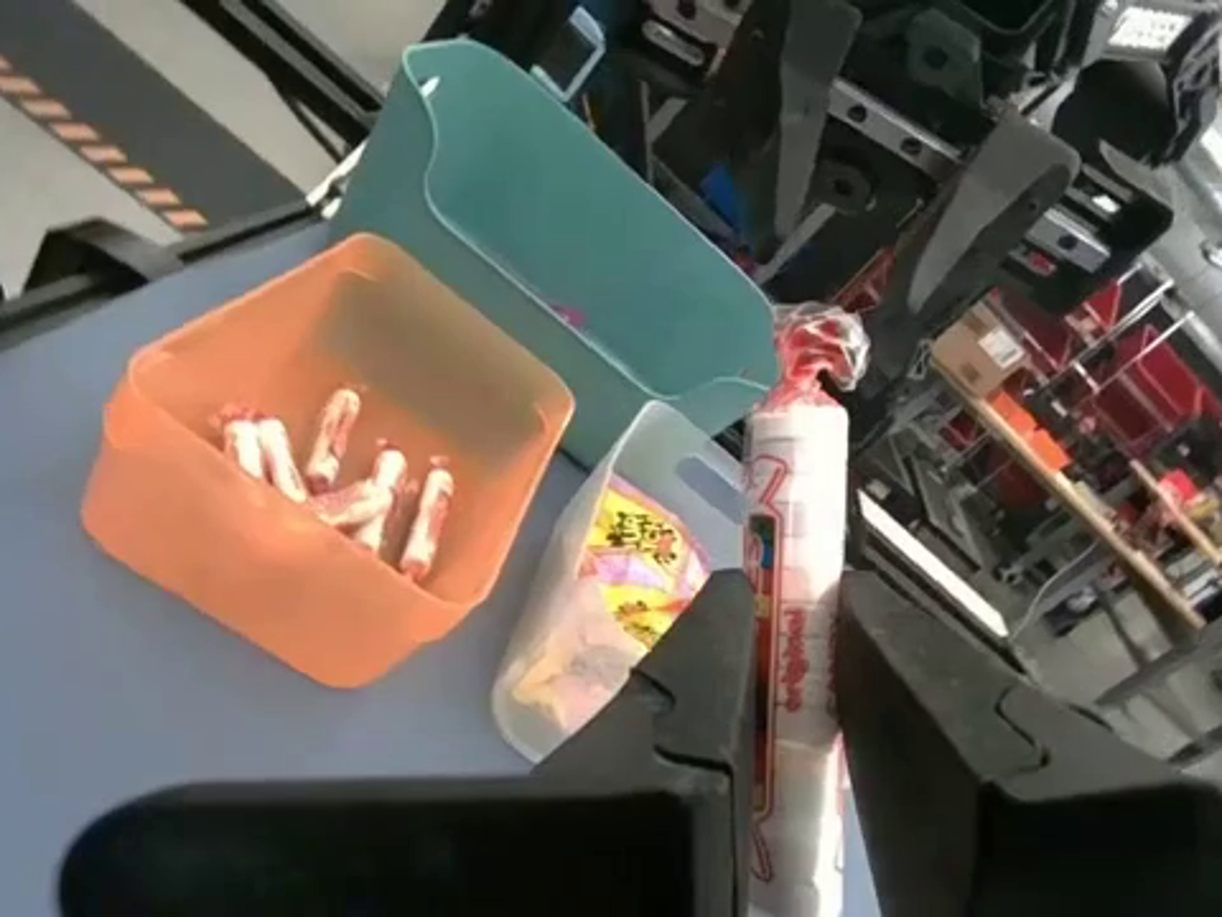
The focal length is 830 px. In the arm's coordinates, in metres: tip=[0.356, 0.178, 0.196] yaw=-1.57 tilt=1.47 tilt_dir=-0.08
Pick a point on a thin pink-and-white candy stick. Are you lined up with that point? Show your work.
Thin pink-and-white candy stick: at (439, 482)
Going straight down, the gripper lands at: (797, 602)
Offset right in the image ≈ -0.032 m
Offset up in the image ≈ 0.248 m
Image right, in the arm's axes = (cos(yaw), sin(yaw)) = (cos(-1.57), sin(-1.57)) = (0.001, -1.000)
Image up, in the arm's axes = (-sin(yaw), cos(yaw)) = (1.000, 0.001)
Move = offset right × image right + offset up × image up = -0.032 × (0.001, -1.000) + 0.248 × (1.000, 0.001) = (0.248, 0.032) m
Goal = tip + move = (0.356, 0.178) + (0.248, 0.032) = (0.604, 0.210) m
Distance to move = √(0.248² + 0.032²) = 0.250 m
Lined up (within 0.02 m)? 0.250 ≥ 0.02, so no
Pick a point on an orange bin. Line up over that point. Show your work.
Orange bin: at (360, 322)
Going straight down, the gripper lands at: (797, 602)
Offset right in the image ≈ -0.104 m
Offset up in the image ≈ 0.289 m
Image right, in the arm's axes = (cos(yaw), sin(yaw)) = (cos(-1.57), sin(-1.57)) = (0.001, -1.000)
Image up, in the arm's axes = (-sin(yaw), cos(yaw)) = (1.000, 0.001)
Move = offset right × image right + offset up × image up = -0.104 × (0.001, -1.000) + 0.289 × (1.000, 0.001) = (0.289, 0.104) m
Goal = tip + move = (0.356, 0.178) + (0.289, 0.104) = (0.645, 0.282) m
Distance to move = √(0.289² + 0.104²) = 0.307 m
Lined up to begin with (within 0.02 m)? 0.307 ≥ 0.02, so no
